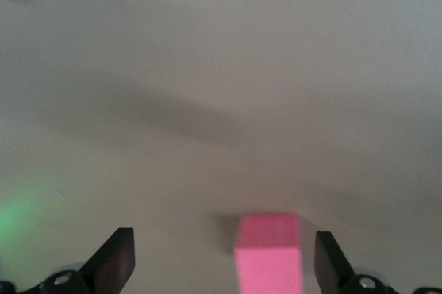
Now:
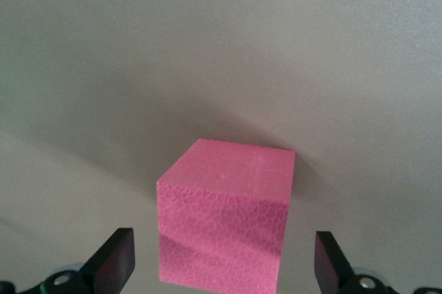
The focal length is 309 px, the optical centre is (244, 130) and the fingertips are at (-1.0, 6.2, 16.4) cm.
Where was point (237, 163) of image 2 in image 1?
[269, 229]
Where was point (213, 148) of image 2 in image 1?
[255, 222]
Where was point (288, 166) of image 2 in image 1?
[295, 225]
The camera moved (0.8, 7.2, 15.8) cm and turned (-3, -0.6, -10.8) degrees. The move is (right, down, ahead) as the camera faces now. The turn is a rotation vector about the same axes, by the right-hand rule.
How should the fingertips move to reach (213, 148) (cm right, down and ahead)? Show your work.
In image 1: (255, 222)
Lens distortion: small
Without the rotation = (255, 222) rotated by (3, 0.6, 10.8) degrees = (242, 205)
Disparity in y = 205 − 148 = 57 px
Pixels from centre = 205 − 130 = 75 px
Depth = (focal length × move down − pixels from centre × move ahead) / disparity = (309 × 7.2 − 75 × 15.8) / 57 = (2224.8 − 1185) / 57 = 1039.8 / 57 = 18.2 cm
Right of the camera = (x − centre x) × depth / focal length = (213 − 244) × 18.2 / 309 = -1.8 cm
Down from the camera = (y − centre y) × depth / focal length = (148 − 130) × 18.2 / 309 = 1.1 cm
From the fingertips = (right, down, depth) − fingertips = (-1.8, 1.1, 18.2) − (-1.0, 6.2, 16.4) = (-0.8, -5.1, 1.8) cm
Between the fingers? no
